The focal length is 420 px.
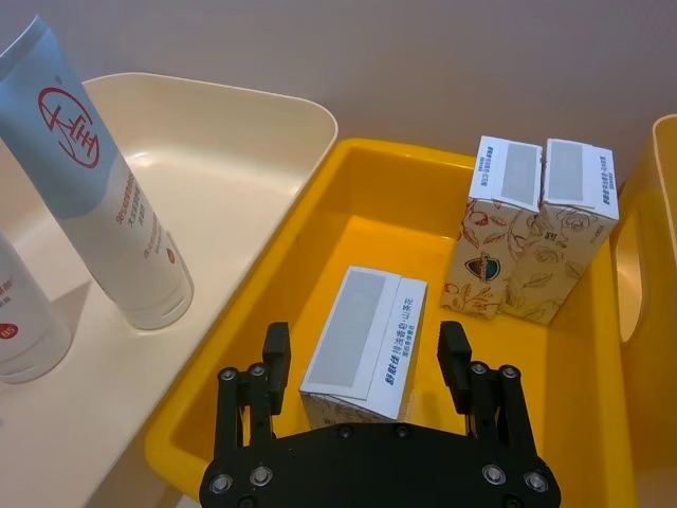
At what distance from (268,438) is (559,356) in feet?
0.598

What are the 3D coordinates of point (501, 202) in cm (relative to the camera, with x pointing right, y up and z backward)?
(8.1, 2.6, -20.9)

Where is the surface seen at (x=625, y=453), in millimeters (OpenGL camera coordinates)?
(108, -76, -156)

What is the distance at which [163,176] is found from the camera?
396 millimetres

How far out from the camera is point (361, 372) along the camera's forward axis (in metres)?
0.145

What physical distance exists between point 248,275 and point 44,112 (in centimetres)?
11.2

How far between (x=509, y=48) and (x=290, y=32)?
0.151 metres

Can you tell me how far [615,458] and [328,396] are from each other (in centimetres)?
11.2

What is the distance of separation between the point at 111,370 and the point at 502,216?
250 mm

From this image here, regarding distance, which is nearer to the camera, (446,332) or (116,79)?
(446,332)

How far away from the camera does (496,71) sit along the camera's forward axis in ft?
0.879

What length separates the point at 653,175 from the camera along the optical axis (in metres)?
0.205

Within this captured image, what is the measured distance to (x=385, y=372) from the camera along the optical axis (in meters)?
0.145

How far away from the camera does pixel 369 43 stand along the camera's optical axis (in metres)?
0.285

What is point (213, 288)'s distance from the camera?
0.303 meters

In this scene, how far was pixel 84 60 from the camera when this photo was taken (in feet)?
1.284

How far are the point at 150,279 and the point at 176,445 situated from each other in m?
0.115

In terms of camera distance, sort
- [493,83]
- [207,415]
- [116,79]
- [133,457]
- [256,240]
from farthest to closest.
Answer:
[116,79] → [256,240] → [493,83] → [207,415] → [133,457]

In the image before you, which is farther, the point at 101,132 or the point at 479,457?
the point at 101,132

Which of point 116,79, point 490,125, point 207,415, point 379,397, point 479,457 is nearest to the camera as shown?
point 479,457

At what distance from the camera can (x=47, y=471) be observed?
22.3 cm

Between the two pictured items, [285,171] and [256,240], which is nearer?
[256,240]

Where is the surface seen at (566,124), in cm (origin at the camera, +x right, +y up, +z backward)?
(15.1, 8.7, -27.6)
